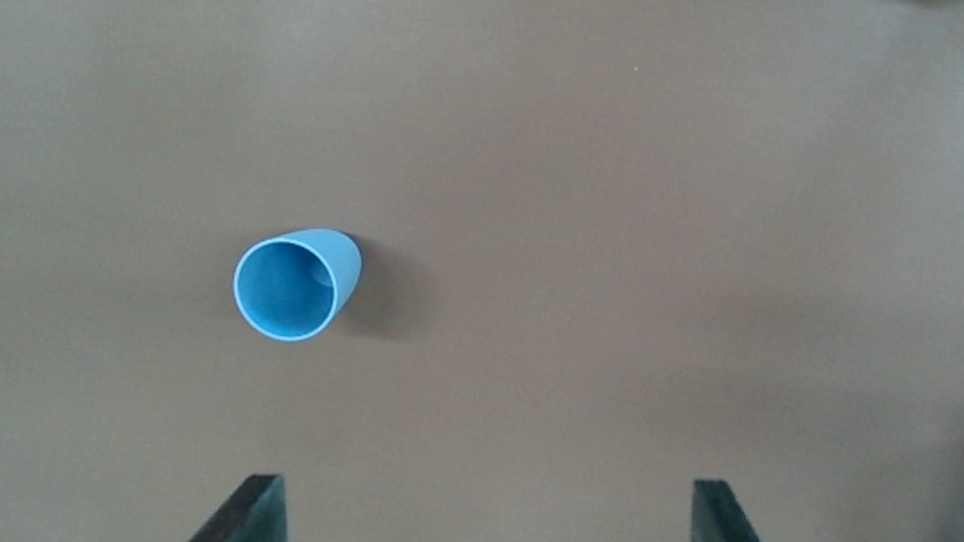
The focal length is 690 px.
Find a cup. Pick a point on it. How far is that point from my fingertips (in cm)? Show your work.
Where the fingertips would meet: pixel (495, 496), depth ≈ 16.4 cm
Cup: pixel (295, 278), depth ≈ 58.8 cm
Ahead = object depth − fingertip depth = 58.8 − 16.4 = 42.4 cm
Right of the fingertips ≈ -19.8 cm
Down from the fingertips ≈ -3.1 cm
Total distance = √(ahead² + right² + down²) = √(42.4² + (-19.8)² + (-3.1)²) = 46.9 cm
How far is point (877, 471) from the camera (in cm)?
63.8
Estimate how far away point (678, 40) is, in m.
0.568
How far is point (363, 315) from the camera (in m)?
0.626
